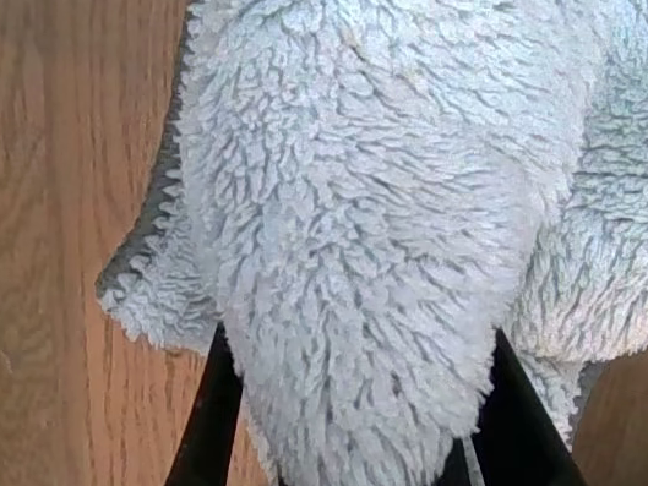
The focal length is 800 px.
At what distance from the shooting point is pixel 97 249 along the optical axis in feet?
1.574

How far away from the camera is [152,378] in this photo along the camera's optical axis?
0.511 m

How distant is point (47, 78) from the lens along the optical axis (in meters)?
0.443

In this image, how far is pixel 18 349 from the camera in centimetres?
49.7

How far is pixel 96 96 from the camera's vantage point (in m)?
0.448

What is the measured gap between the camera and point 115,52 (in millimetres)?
441

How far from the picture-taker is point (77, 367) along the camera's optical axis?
50.5 centimetres

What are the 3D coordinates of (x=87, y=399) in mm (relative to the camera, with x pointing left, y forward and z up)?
(157, 514, -104)

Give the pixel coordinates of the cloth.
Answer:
[425, 134]

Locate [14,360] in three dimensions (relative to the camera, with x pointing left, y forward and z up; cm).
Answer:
(20.0, 50.0, -7.6)

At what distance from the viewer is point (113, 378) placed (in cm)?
50.9
